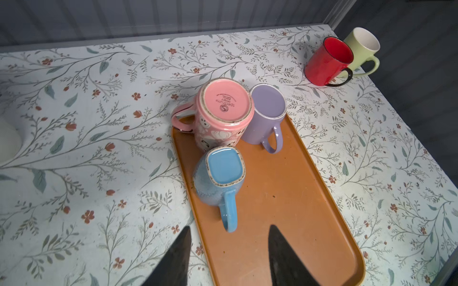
<question>Which of the orange tray @ x=283, y=197 and the pink ghost-print mug @ x=221, y=105 is closer to the fingertips?
(A) the pink ghost-print mug
(B) the orange tray</question>
<answer>A</answer>
